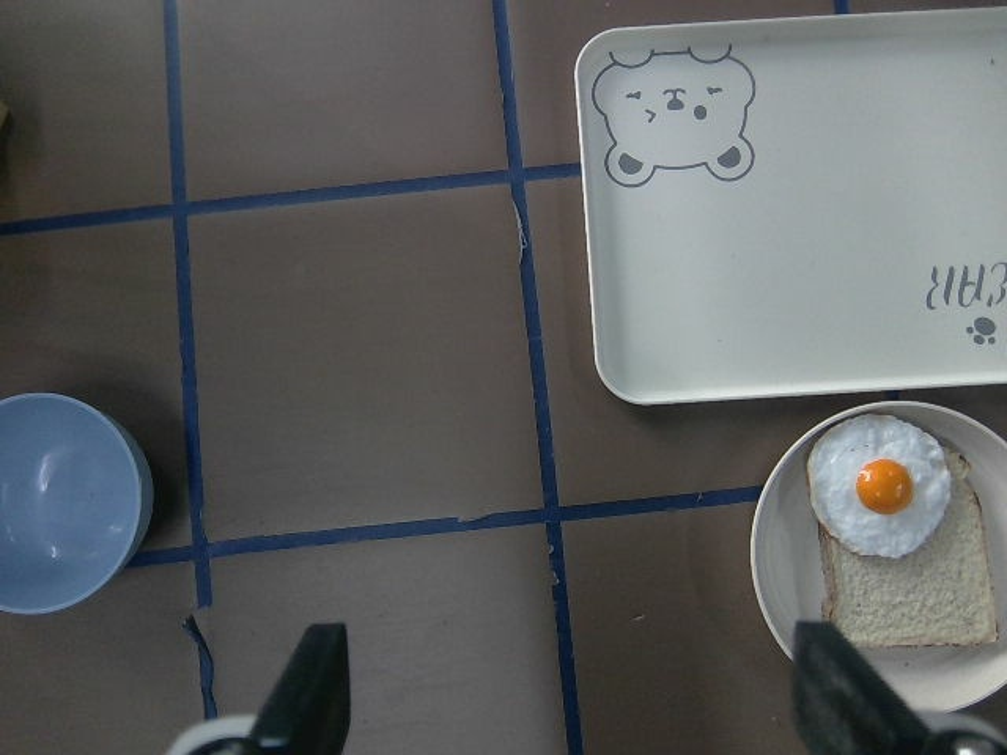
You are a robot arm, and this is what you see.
(1) Compared to 0.19 m, is the egg wider? (yes/no)
Solution: no
(2) Compute the depth of the bread at (929, 596) in camera coordinates. A rough figure will do.
Solution: About 0.47 m.
(3) What's the depth of the egg in this frame? A rough figure will do.
Solution: It's about 0.46 m away.
